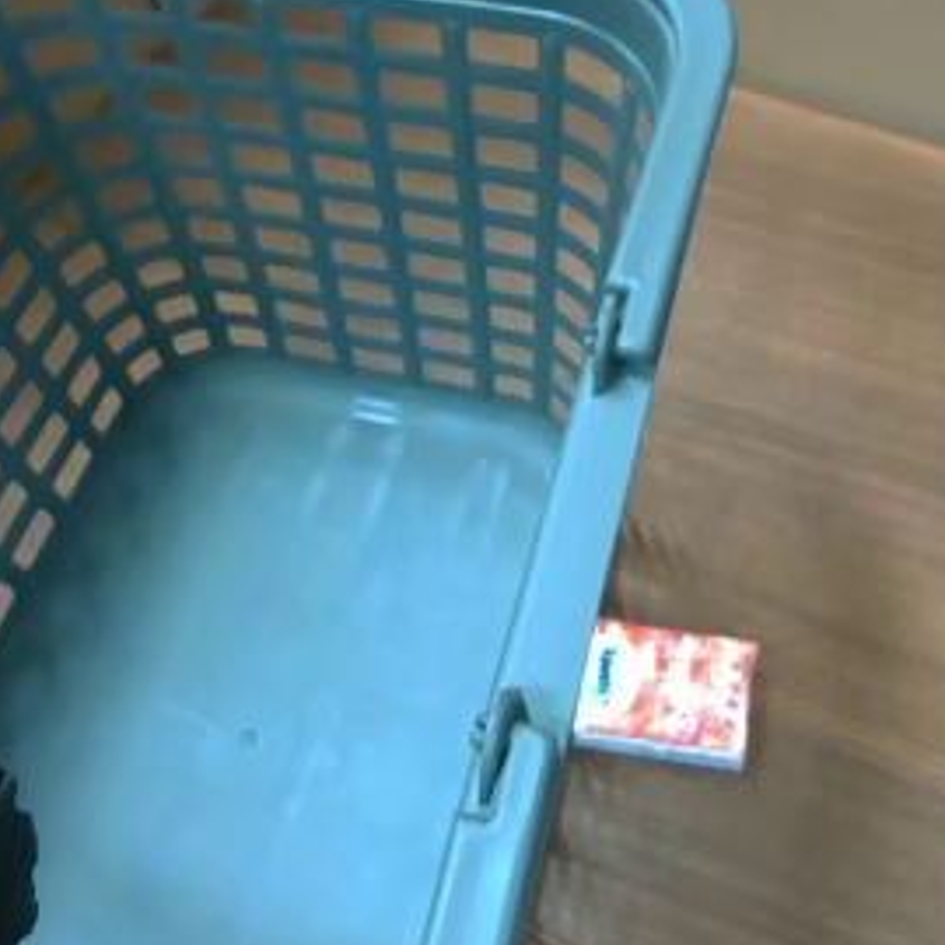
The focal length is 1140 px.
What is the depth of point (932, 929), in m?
0.45
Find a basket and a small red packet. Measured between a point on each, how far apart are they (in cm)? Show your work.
Basket: pixel (75, 299), depth ≈ 49.1 cm
Small red packet: pixel (663, 708), depth ≈ 47.2 cm
Offset across the image ≈ 30.7 cm
Depth offset = 49.1 − 47.2 = 1.9 cm
Straight-line distance = √(offset across the image² + depth offset²) = √(30.7² + 1.9²) = 30.8 cm
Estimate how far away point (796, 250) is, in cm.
65.3
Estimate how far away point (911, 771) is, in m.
0.49
